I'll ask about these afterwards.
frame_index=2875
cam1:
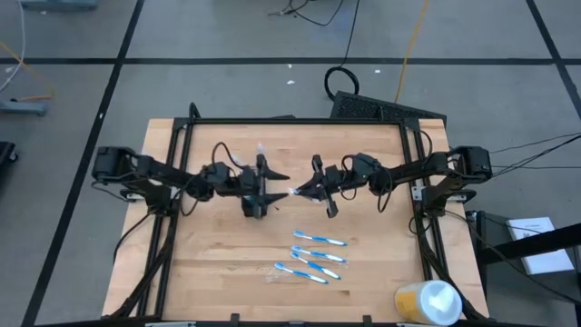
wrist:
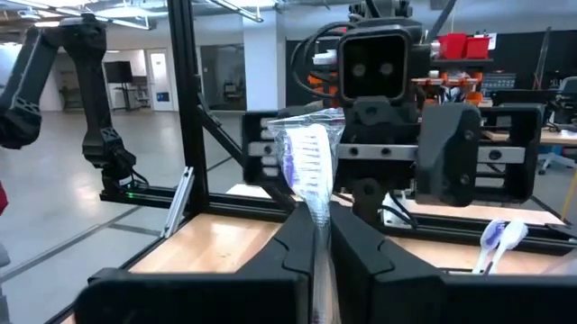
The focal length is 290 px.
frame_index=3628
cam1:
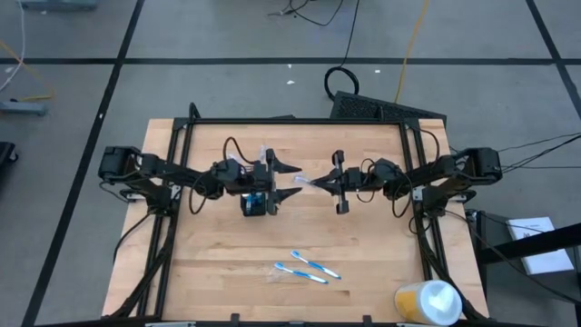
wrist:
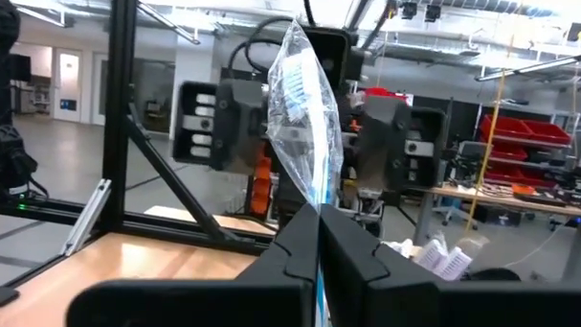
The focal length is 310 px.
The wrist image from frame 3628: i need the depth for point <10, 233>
Around 6.9ft.

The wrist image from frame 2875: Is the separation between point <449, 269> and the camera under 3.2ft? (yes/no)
Yes.

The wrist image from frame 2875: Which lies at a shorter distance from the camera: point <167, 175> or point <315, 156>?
Point <315, 156>.

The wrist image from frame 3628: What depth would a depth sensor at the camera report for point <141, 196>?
10.4ft.

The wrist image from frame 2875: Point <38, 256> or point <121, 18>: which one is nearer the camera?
Point <38, 256>, by the look of it.

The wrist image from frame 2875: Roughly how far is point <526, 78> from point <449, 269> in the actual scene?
About 15.3ft apart.

